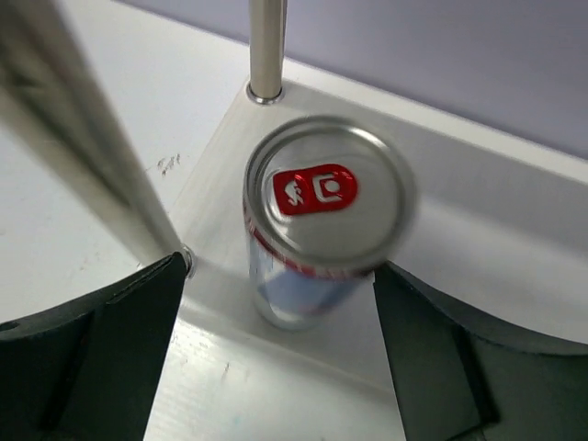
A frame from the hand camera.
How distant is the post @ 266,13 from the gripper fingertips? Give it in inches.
6.2 inches.

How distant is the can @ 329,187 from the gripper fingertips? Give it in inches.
2.2 inches.

